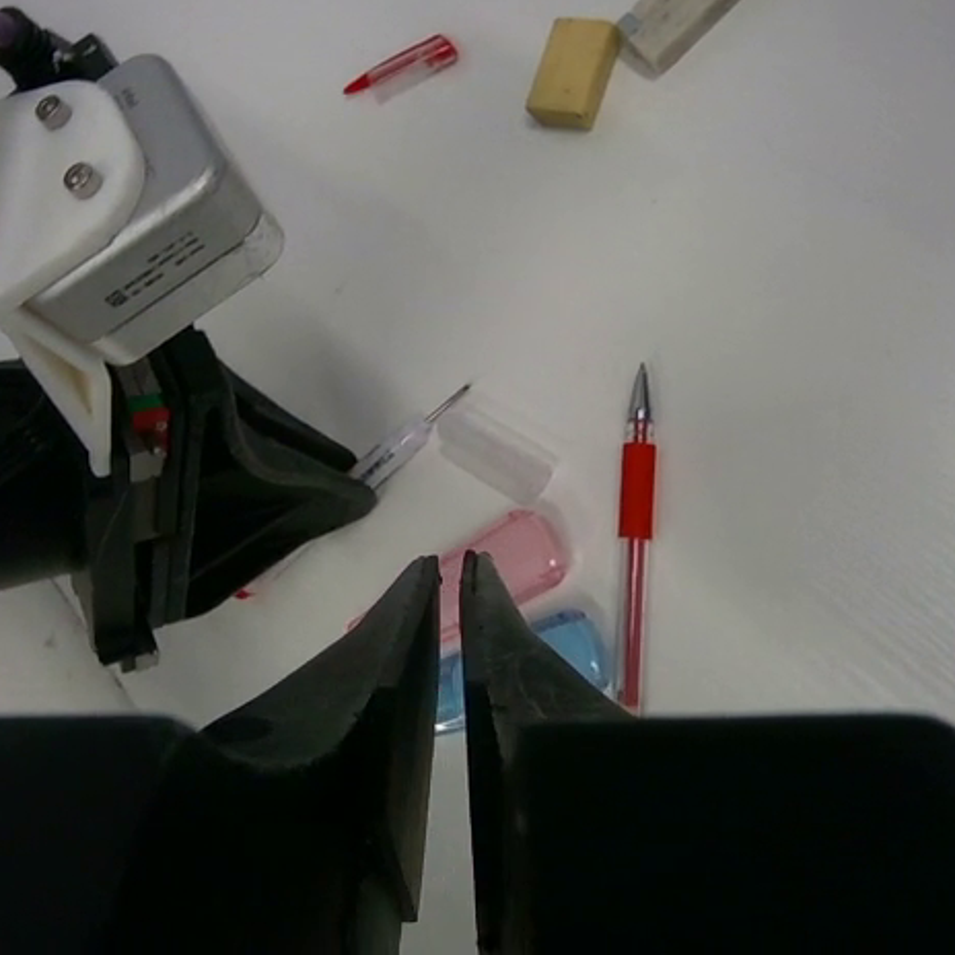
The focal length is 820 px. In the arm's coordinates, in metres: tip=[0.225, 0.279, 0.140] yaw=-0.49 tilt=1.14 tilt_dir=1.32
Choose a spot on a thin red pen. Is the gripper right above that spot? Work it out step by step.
Thin red pen: at (637, 451)
Where the gripper would land: (634, 597)
Gap right in the picture ≈ 0.005 m
Gap up in the picture ≈ 0.044 m
Picture right, in the arm's axes = (cos(yaw), sin(yaw)) = (cos(-0.49), sin(-0.49)) = (0.882, -0.471)
Picture up, in the arm's axes = (-sin(yaw), cos(yaw)) = (0.471, 0.882)
Move = gap right · picture right + gap up · picture up = 0.005 · (0.882, -0.471) + 0.044 · (0.471, 0.882) = (0.025, 0.036) m
Goal = tip + move = (0.225, 0.279) + (0.025, 0.036) = (0.250, 0.315) m
Length of the move = √(0.025² + 0.036²) = 0.044 m
Lined up (within 0.02 m)? 0.044 ≥ 0.02, so no
